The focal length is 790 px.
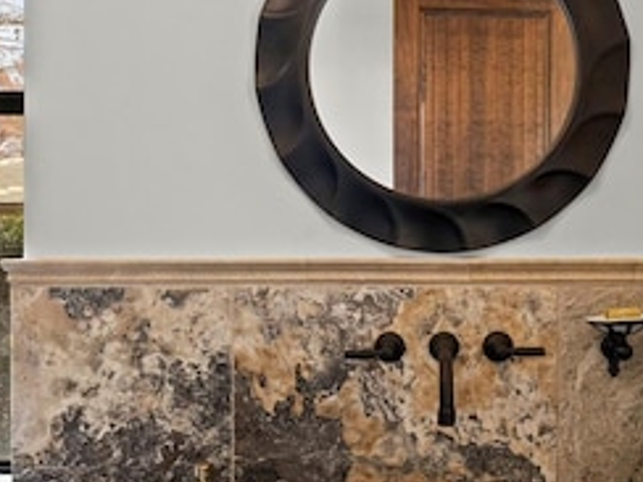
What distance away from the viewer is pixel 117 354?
4.89 feet

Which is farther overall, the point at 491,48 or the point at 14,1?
the point at 14,1

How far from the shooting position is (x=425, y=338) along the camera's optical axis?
1418 millimetres

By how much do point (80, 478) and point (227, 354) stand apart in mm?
347

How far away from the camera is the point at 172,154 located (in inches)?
58.5

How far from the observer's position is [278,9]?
1446 millimetres

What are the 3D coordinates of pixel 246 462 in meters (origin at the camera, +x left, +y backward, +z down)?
(0.13, -1.46, 0.39)

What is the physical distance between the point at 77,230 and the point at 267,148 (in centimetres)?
37

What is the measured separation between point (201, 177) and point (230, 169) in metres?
0.05

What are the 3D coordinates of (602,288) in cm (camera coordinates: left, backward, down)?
(-51, -138, 9)

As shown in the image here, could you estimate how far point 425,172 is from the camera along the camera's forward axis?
142 cm

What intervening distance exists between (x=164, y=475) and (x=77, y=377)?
0.77 feet

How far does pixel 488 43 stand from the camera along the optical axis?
1.41 m

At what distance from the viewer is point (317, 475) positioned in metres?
1.44

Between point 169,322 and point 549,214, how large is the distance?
71 cm

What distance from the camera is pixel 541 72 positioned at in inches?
54.9

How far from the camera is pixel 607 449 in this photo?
1.38 m

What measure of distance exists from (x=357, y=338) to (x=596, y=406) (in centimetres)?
45

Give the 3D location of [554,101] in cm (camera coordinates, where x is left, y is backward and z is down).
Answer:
(-43, -140, -26)

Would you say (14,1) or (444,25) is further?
(14,1)
